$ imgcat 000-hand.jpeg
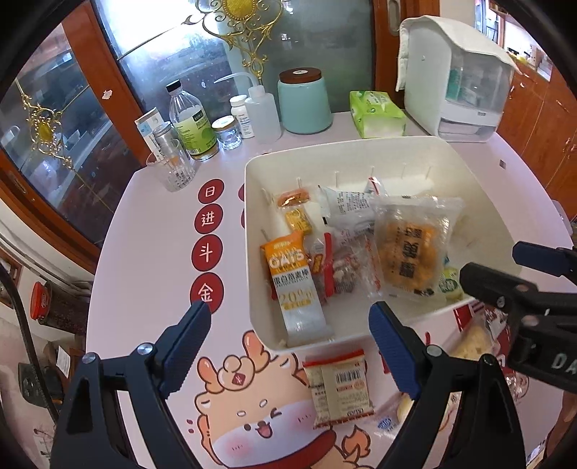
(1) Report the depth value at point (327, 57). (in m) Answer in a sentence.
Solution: The camera sees point (327, 57) at a depth of 0.384 m.
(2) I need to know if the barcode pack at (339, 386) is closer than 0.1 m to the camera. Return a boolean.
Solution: false
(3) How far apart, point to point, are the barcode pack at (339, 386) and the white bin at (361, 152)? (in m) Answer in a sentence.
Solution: From the barcode pack at (339, 386) to the white bin at (361, 152) it is 0.305 m.
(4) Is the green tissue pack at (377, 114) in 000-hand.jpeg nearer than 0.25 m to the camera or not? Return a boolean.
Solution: false
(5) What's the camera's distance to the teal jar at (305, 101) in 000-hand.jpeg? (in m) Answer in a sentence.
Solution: The range from the camera to the teal jar at (305, 101) in 000-hand.jpeg is 0.373 m.
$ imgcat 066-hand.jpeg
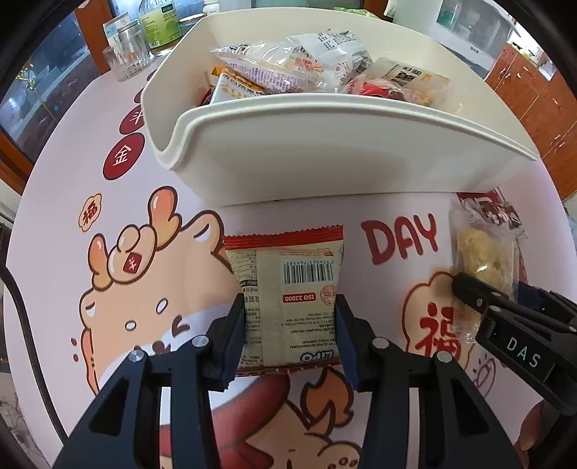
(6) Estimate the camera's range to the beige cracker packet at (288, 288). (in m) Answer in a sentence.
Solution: From where the picture was taken, the beige cracker packet at (288, 288) is about 0.111 m away.
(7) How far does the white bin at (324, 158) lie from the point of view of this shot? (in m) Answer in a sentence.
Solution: The distance from the camera to the white bin at (324, 158) is 0.108 m.
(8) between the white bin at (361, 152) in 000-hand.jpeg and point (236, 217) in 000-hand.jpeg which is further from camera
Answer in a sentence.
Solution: Between the white bin at (361, 152) in 000-hand.jpeg and point (236, 217) in 000-hand.jpeg, the greater distance from the camera belongs to point (236, 217) in 000-hand.jpeg.
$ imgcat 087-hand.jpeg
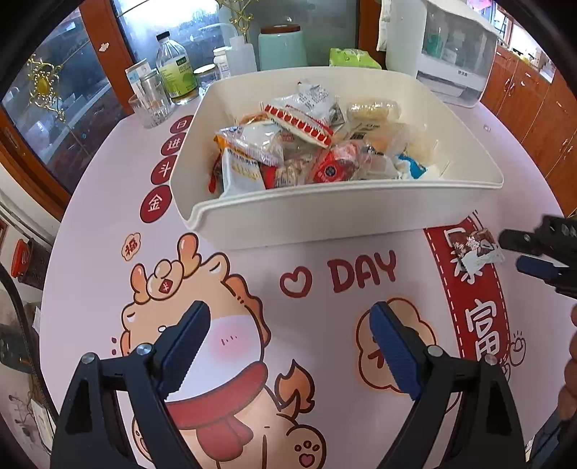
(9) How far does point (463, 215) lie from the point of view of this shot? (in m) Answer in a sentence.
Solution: Point (463, 215) appears at a camera distance of 0.188 m.
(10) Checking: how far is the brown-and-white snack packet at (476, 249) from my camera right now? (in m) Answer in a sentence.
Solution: The estimated depth of the brown-and-white snack packet at (476, 249) from the camera is 0.180 m.
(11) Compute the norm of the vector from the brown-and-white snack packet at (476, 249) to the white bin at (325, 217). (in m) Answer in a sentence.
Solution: The distance separating the brown-and-white snack packet at (476, 249) and the white bin at (325, 217) is roughly 0.183 m.
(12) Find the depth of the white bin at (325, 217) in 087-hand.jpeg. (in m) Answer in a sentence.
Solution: The distance from the camera to the white bin at (325, 217) in 087-hand.jpeg is 0.172 m.
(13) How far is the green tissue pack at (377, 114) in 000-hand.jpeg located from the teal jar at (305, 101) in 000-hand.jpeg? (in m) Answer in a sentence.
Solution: The distance of the green tissue pack at (377, 114) in 000-hand.jpeg from the teal jar at (305, 101) in 000-hand.jpeg is about 0.145 m.
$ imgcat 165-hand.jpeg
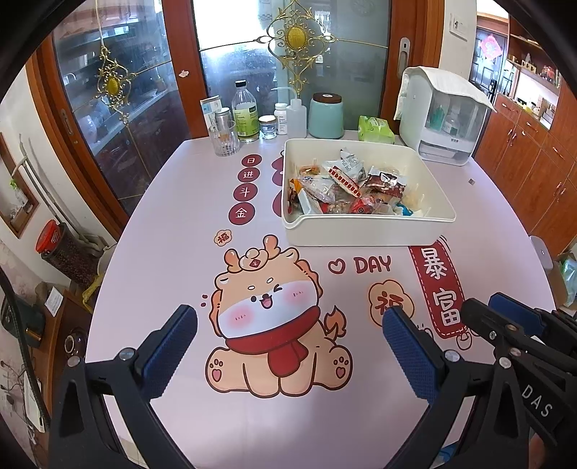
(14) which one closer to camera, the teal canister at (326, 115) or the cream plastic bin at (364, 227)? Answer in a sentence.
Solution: In the depth comparison of the teal canister at (326, 115) and the cream plastic bin at (364, 227), the closer one is the cream plastic bin.
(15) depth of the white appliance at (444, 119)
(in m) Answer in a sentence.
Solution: The white appliance at (444, 119) is at a depth of 0.459 m.
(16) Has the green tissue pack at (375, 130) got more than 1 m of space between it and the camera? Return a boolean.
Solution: false
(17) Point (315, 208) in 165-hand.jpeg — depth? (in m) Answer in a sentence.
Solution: From where the picture was taken, point (315, 208) in 165-hand.jpeg is about 0.378 m away.
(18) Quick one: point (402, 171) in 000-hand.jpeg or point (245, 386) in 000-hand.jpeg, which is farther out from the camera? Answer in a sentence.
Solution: From the camera's viewpoint, the farther of point (245, 386) in 000-hand.jpeg and point (402, 171) in 000-hand.jpeg is point (402, 171) in 000-hand.jpeg.
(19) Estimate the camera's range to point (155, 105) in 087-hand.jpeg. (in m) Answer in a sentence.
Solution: Point (155, 105) in 087-hand.jpeg sits 0.357 m from the camera.
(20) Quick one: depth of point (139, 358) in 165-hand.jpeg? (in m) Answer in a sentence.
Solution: From where the picture was taken, point (139, 358) in 165-hand.jpeg is about 0.062 m away.
